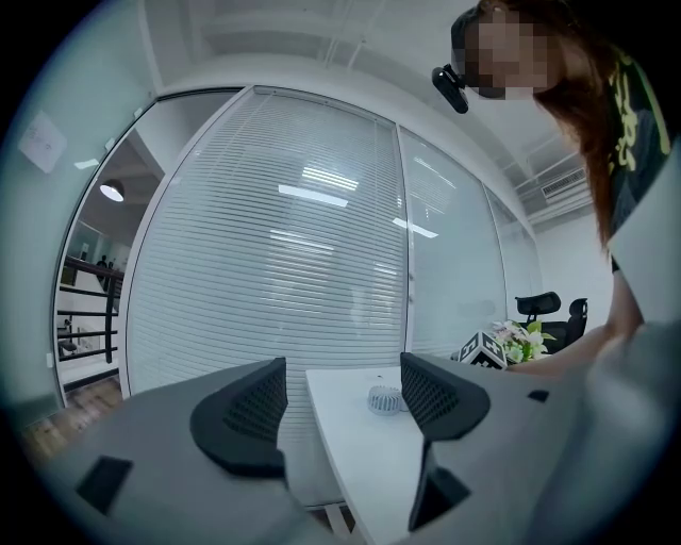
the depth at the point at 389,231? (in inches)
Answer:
Depth: 27.1 in.
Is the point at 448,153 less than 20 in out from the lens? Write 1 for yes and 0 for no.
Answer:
0
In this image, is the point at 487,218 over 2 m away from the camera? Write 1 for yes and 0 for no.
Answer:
0
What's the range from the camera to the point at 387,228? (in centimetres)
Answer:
68.9 cm, roughly.
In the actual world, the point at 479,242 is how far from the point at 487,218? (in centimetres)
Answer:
Looks like 41.3 cm.
